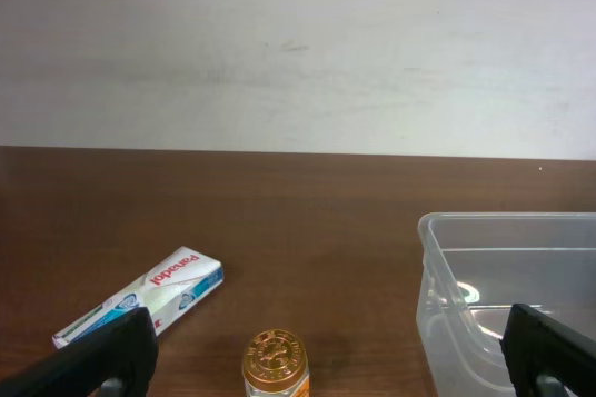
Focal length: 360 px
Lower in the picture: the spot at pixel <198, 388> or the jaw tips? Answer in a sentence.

The spot at pixel <198, 388> is lower in the picture.

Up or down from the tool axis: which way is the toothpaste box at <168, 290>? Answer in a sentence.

For pointing at the toothpaste box at <168, 290>, the required vertical shift in the end effector's frame is down.

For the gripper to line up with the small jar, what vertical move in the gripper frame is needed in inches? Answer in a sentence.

The gripper-frame vertical offset from the gripper line to the small jar comes out to 4.6 inches down.

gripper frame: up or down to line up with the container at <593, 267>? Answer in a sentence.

To aim directly at the container at <593, 267>, the end effector must shift, in its own frame, down.

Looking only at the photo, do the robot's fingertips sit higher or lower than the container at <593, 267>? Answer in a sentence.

The robot's fingertips are lower in the photo.

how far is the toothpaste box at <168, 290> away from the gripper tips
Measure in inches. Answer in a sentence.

Measured at the fingertips, my distance to the toothpaste box is 9.8 inches.

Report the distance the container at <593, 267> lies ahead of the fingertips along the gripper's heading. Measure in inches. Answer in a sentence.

Counting only the direction the gripper points, the container at <593, 267> is ahead of the jaw tips by 7.3 inches.

